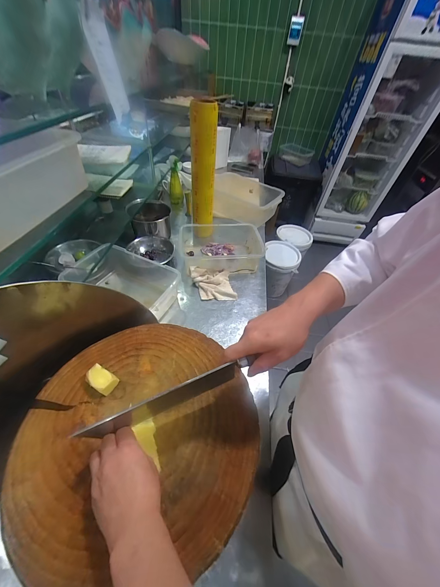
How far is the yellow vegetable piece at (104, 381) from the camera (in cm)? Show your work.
Edges: (88, 370), (113, 389)
True span: about 6.2 cm
Span in pixels = sqrt((113 - 88)^2 + (389 - 370)^2) = 31 px
Focal length: about 220 px
Depth = focal length * true span / span in pixels = 220 * 6.2 / 31 = 44.0 cm
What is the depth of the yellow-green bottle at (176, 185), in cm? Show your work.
Edges: (174, 158), (178, 206)
True span: about 24.8 cm
Span in pixels = sqrt((178 - 174)^2 + (206 - 158)^2) = 48 px
Depth = focal length * true span / span in pixels = 220 * 24.8 / 48 = 113.7 cm
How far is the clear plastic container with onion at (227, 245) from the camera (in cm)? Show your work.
Edges: (180, 249), (264, 248)
True span: about 33.7 cm
Span in pixels = sqrt((264 - 180)^2 + (249 - 248)^2) = 84 px
Depth = focal length * true span / span in pixels = 220 * 33.7 / 84 = 88.3 cm
